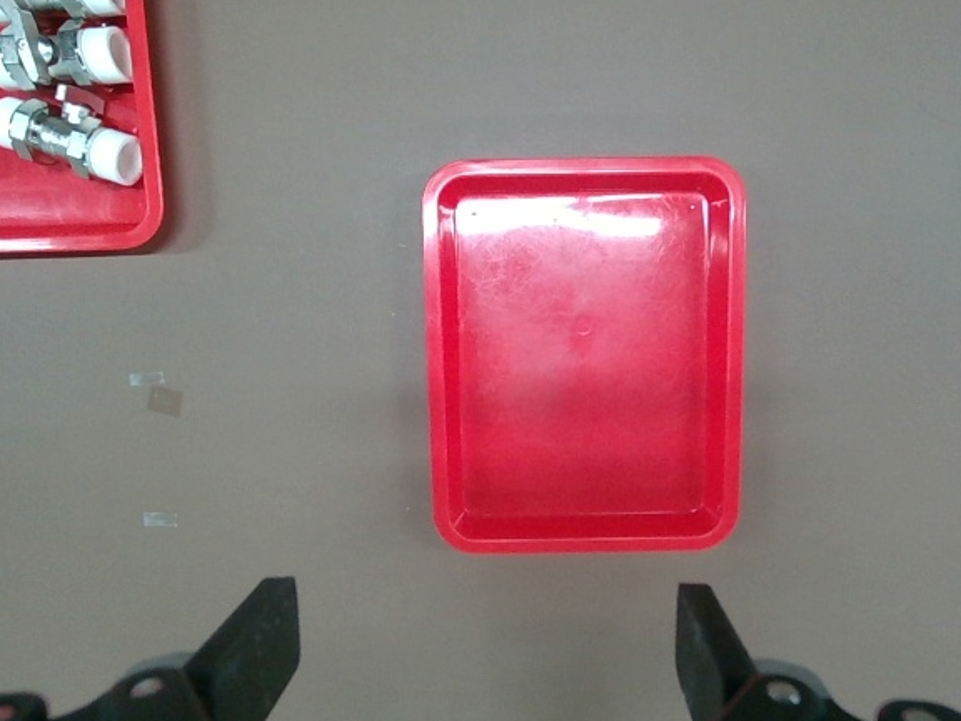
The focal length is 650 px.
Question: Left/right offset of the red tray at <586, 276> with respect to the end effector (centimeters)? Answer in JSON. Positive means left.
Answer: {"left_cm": -5.8}

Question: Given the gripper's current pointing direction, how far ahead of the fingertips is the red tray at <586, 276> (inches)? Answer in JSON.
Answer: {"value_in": 16.0}

